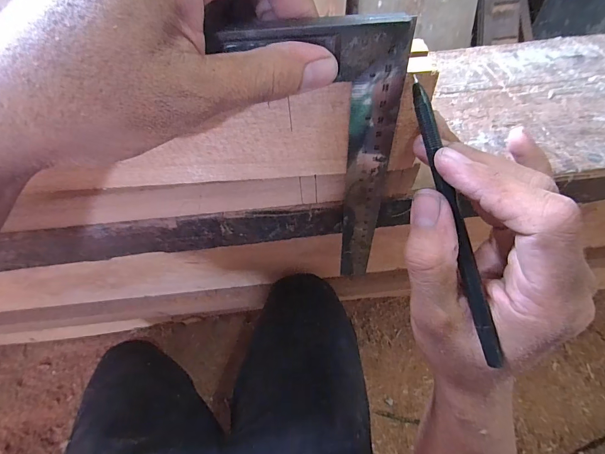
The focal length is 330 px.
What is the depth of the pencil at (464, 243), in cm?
15.6
